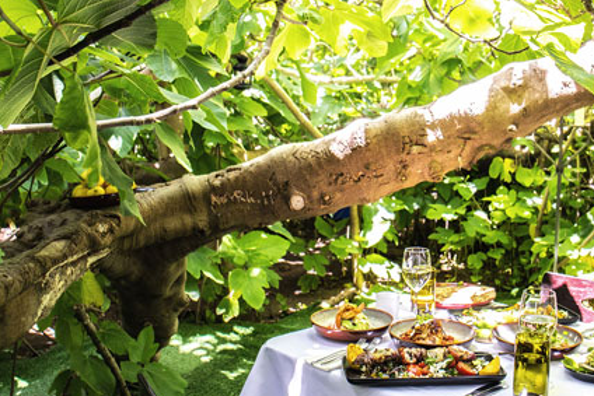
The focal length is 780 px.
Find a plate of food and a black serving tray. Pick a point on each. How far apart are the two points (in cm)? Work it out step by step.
Plate of food: pixel (420, 365), depth ~ 189.5 cm
Black serving tray: pixel (425, 379), depth ~ 182.4 cm
Difference across the image ~ 1.5 cm
Depth difference = 189.5 - 182.4 = 7.1 cm
Distance = sqrt(difference across the image**2 + depth difference**2) = sqrt(1.5**2 + 7.1**2) = 7.3 cm
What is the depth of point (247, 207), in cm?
193.6
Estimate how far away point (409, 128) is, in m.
1.827
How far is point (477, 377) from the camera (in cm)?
182.0
